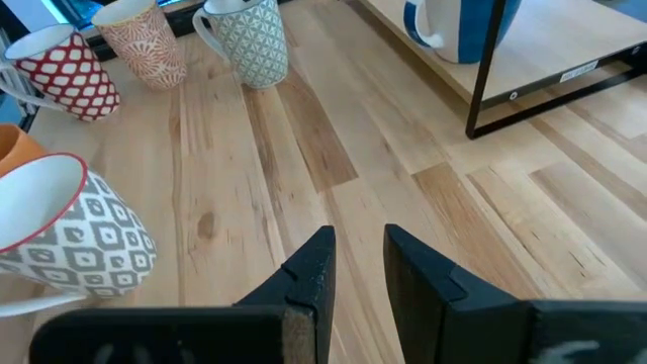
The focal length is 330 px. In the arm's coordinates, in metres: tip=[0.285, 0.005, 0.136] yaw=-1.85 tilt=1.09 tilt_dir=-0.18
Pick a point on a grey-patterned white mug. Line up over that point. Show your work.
Grey-patterned white mug: pixel (77, 244)
Spot straight below the gripper: (387, 353)
Gap right in the image ≈ -0.196 m
Gap up in the image ≈ 0.054 m
Image right, in the arm's axes = (cos(yaw), sin(yaw)) = (cos(-1.85), sin(-1.85)) = (-0.276, -0.961)
Image up, in the arm's axes = (-sin(yaw), cos(yaw)) = (0.961, -0.276)
Move = gap right * image right + gap up * image up = -0.196 * (-0.276, -0.961) + 0.054 * (0.961, -0.276) = (0.106, 0.173) m
New position = tip + move = (0.285, 0.005) + (0.106, 0.173) = (0.391, 0.178) m
Distance to move = sqrt(0.106^2 + 0.173^2) = 0.203 m
Lined up before the move (within 0.02 m)? 0.203 >= 0.02, so no
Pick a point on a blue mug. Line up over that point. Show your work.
Blue mug: pixel (457, 16)
Spot straight below the gripper: (387, 353)
Gap right in the image ≈ 0.092 m
Gap up in the image ≈ 0.233 m
Image right, in the arm's axes = (cos(yaw), sin(yaw)) = (cos(-1.85), sin(-1.85)) = (-0.276, -0.961)
Image up, in the arm's axes = (-sin(yaw), cos(yaw)) = (0.961, -0.276)
Move = gap right * image right + gap up * image up = 0.092 * (-0.276, -0.961) + 0.233 * (0.961, -0.276) = (0.199, -0.153) m
New position = tip + move = (0.285, 0.005) + (0.199, -0.153) = (0.484, -0.148) m
Distance to move = sqrt(0.199^2 + (-0.153)^2) = 0.251 m
Lined up before the move (within 0.02 m)? 0.251 >= 0.02, so no
